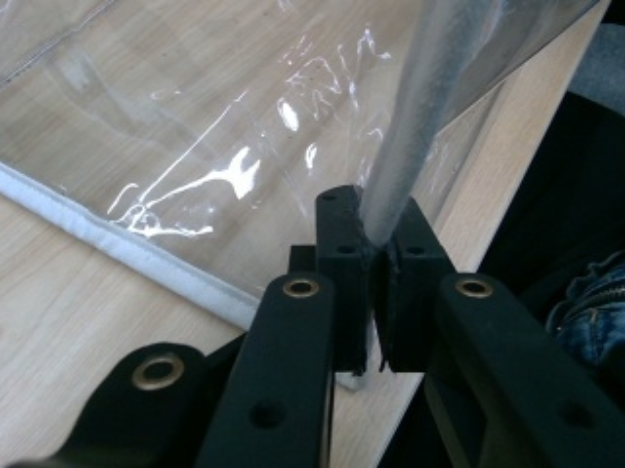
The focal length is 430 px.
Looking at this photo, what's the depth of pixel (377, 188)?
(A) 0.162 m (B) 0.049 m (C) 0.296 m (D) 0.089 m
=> (D) 0.089 m
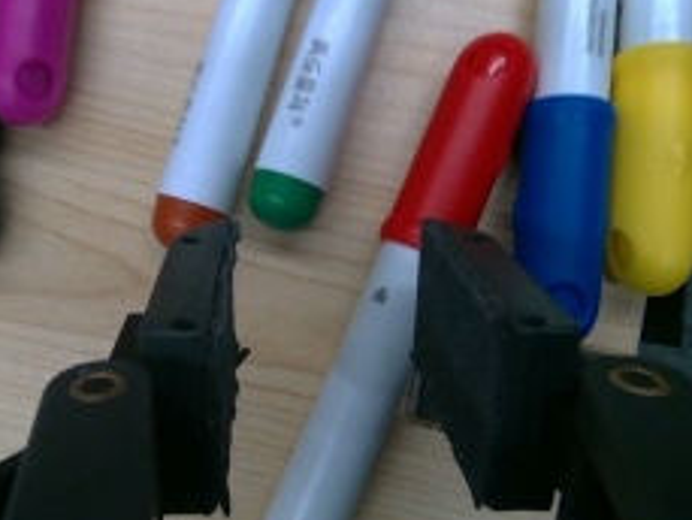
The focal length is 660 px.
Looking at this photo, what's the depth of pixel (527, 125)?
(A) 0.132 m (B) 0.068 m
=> (A) 0.132 m
